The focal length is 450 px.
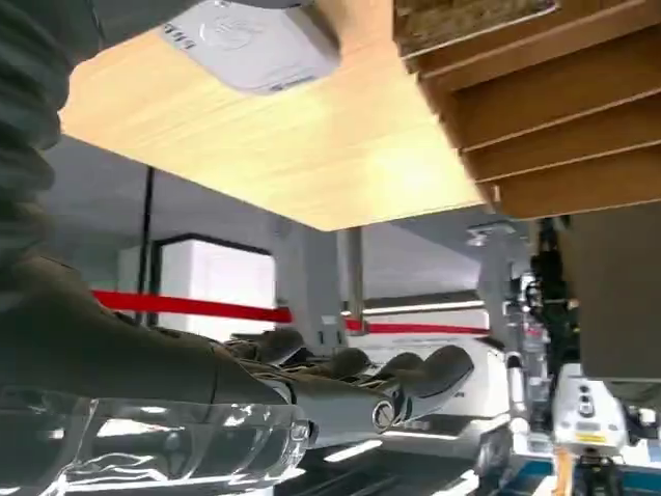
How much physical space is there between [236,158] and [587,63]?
0.376 m

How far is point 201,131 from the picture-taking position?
1.456 feet

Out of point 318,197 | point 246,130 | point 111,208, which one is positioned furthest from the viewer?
point 111,208

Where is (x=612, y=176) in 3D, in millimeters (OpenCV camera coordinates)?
(154, -39, 233)

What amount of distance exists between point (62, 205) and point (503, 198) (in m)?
3.307

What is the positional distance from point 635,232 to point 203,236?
358.5 cm

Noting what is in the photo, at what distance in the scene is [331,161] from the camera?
51.4cm

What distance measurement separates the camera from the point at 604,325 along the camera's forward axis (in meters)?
0.312

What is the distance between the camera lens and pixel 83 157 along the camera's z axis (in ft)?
7.800

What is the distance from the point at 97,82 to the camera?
367 millimetres

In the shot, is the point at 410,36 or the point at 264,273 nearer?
the point at 410,36

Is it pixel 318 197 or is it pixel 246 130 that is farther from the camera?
pixel 318 197

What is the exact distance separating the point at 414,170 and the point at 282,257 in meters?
1.131

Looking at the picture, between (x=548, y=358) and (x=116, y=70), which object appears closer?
(x=116, y=70)

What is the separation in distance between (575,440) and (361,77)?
6.536 feet

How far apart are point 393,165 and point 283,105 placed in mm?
175

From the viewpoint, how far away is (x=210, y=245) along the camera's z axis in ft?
12.063

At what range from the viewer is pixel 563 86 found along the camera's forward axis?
0.679 ft

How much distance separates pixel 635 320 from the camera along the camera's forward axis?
303mm

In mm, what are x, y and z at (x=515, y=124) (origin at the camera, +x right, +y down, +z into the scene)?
(93, -62, 219)

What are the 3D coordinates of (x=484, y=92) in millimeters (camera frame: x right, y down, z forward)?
(82, -82, 233)

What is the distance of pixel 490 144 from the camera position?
0.249m

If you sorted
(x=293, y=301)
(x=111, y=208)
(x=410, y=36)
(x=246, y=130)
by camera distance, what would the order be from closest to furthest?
(x=410, y=36) < (x=246, y=130) < (x=293, y=301) < (x=111, y=208)
